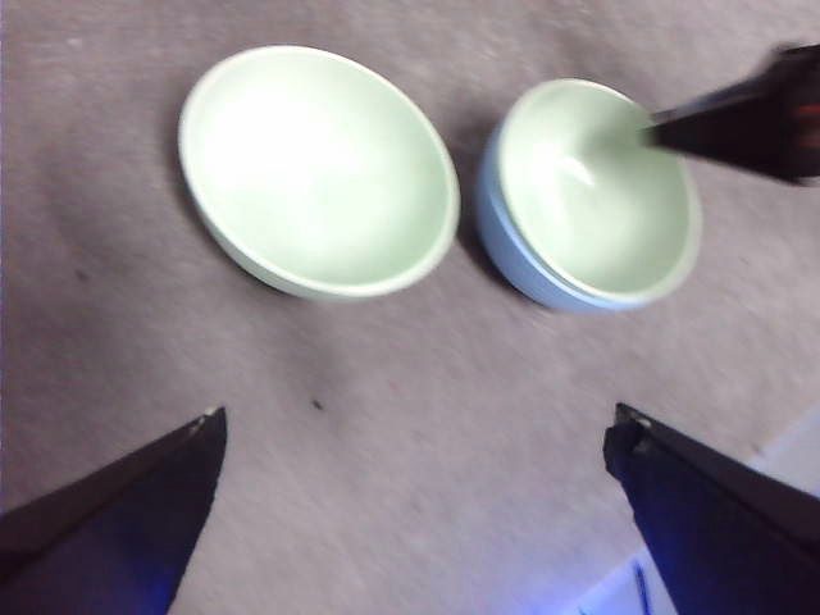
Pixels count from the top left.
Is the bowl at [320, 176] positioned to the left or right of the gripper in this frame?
left
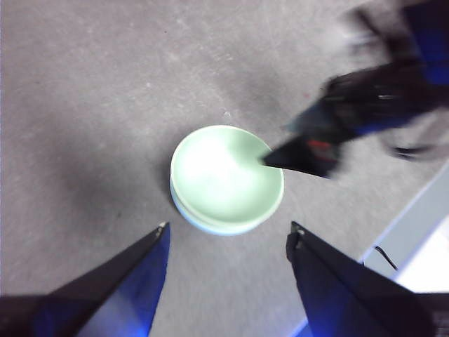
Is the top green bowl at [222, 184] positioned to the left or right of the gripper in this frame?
left
